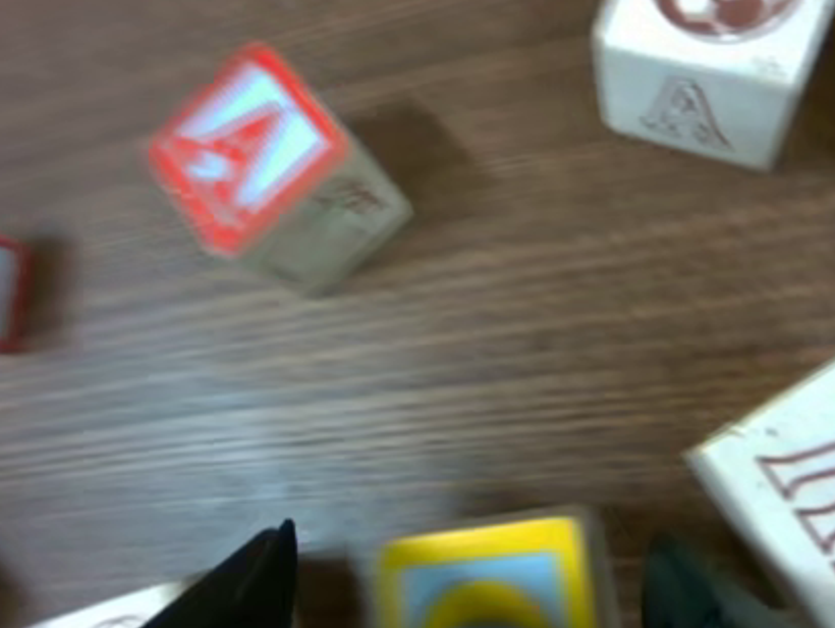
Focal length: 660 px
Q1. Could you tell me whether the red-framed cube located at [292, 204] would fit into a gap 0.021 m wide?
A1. nope

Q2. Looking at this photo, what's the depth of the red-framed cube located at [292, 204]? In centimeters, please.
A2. 11.1 cm

